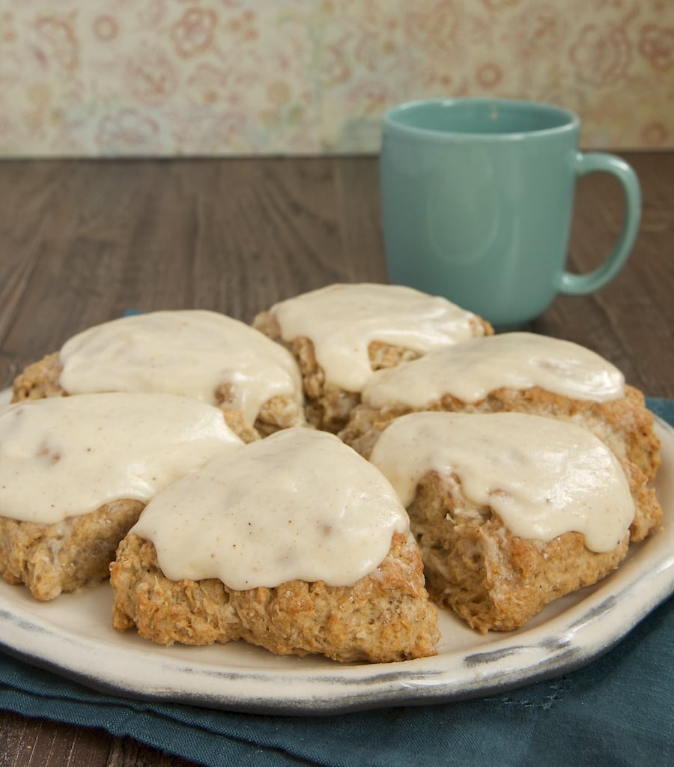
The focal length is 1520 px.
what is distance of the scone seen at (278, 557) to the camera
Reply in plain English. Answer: The depth is 450 mm.
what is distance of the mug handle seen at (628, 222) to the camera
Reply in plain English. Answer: The depth is 697 mm.
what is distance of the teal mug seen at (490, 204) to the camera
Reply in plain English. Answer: The depth is 664 mm.
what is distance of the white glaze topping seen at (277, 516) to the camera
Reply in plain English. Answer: The depth is 455 mm.
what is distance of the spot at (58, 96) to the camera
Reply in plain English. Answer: The depth is 943 mm.
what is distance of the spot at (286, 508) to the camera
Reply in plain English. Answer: The depth is 457 mm.
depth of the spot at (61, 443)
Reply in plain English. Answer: Its depth is about 483 mm.
